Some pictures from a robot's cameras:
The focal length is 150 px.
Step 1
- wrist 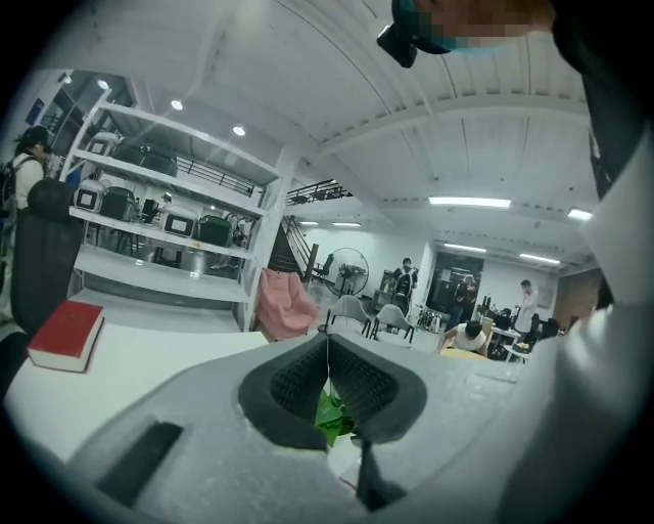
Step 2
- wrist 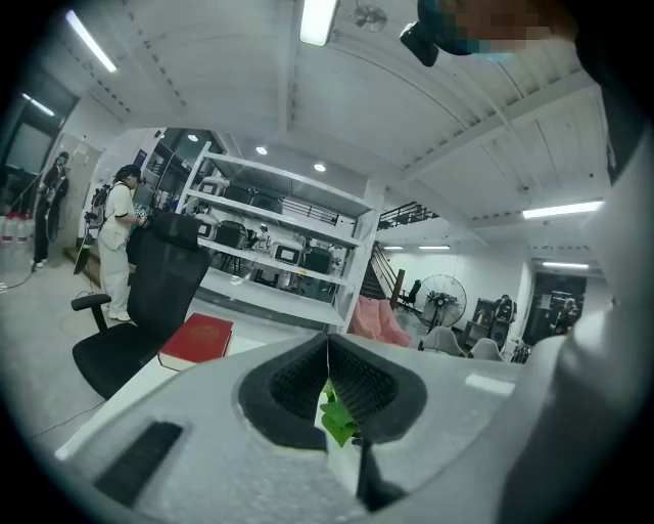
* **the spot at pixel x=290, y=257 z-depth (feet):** 5.1
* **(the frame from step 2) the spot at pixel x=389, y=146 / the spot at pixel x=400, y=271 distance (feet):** 12.3
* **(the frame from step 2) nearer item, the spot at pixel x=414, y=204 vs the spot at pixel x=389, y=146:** spot at pixel x=389, y=146
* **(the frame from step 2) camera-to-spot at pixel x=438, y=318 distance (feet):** 11.5
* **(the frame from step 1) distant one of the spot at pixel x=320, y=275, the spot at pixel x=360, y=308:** spot at pixel x=320, y=275
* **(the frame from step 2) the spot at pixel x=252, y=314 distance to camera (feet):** 6.5
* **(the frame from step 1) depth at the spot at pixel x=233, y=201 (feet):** 3.8
